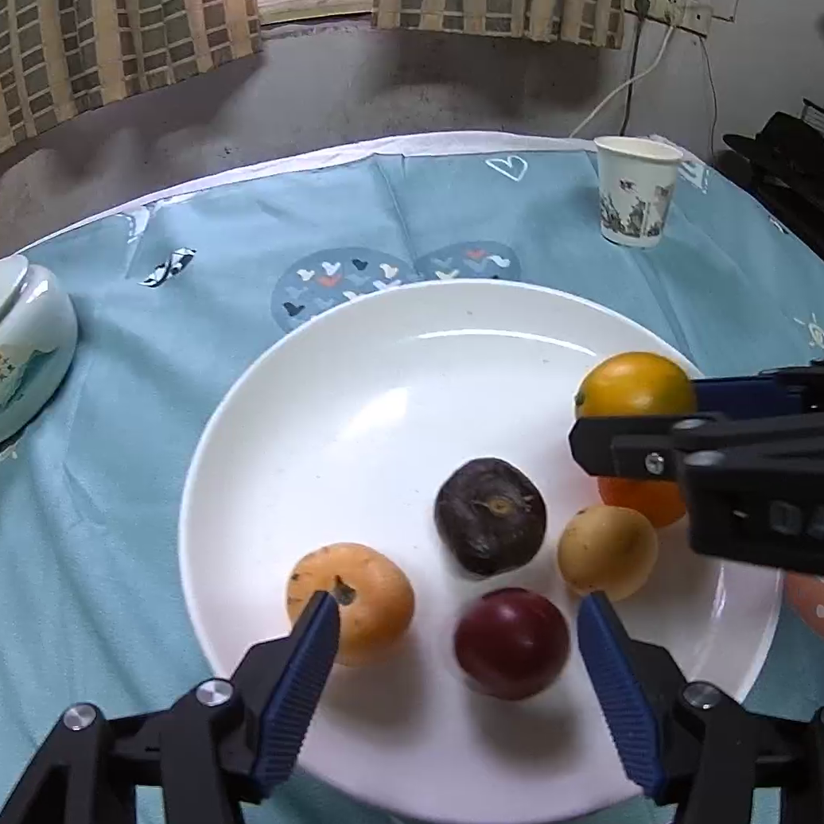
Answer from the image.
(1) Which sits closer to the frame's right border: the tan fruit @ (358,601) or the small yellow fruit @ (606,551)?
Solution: the small yellow fruit
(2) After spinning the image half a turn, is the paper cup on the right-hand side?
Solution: no
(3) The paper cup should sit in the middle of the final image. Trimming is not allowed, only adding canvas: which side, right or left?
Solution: right
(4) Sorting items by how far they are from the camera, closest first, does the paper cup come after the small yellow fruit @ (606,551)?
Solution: yes
